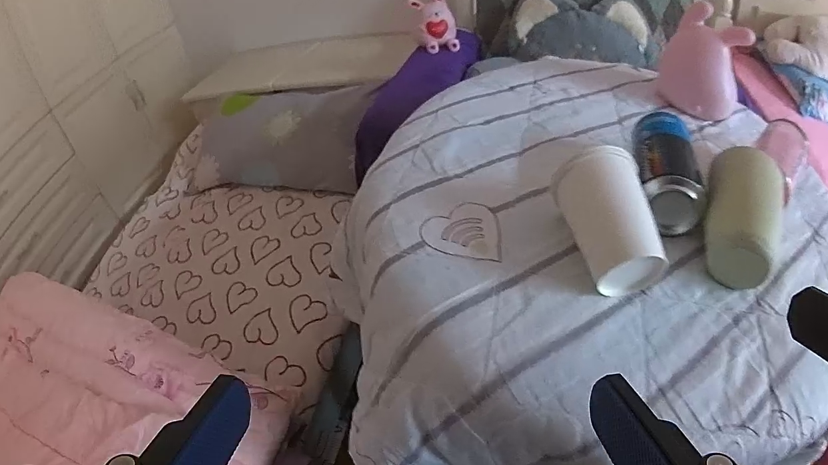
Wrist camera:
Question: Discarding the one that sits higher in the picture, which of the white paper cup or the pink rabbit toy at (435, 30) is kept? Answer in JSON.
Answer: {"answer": "the white paper cup"}

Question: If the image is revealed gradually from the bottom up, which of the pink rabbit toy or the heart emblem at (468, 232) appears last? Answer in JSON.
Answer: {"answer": "the pink rabbit toy"}

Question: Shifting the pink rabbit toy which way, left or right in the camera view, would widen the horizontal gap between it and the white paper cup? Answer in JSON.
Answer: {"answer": "left"}

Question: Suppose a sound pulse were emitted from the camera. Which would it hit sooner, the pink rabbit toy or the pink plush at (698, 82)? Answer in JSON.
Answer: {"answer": "the pink plush"}

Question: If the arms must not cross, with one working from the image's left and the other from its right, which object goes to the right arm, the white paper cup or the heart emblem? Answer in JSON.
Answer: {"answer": "the white paper cup"}

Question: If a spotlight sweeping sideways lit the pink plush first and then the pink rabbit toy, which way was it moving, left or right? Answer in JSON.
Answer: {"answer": "left"}

